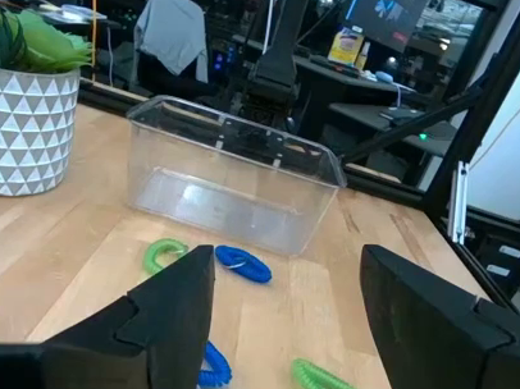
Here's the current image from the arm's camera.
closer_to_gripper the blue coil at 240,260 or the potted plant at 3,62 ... The blue coil
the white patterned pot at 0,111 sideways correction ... Left by 0.236 m
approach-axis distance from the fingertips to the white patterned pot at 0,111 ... 0.271 m
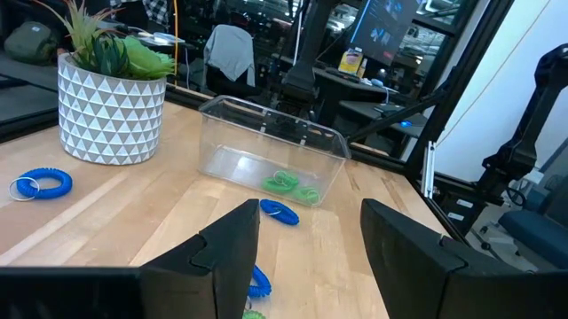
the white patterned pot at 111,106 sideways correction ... Left by 0.236 m
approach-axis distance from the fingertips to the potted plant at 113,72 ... 0.280 m
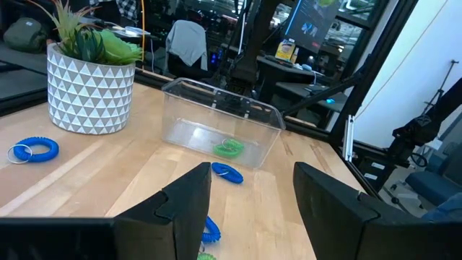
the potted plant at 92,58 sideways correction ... Left by 0.230 m
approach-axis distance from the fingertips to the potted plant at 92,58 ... 0.280 m
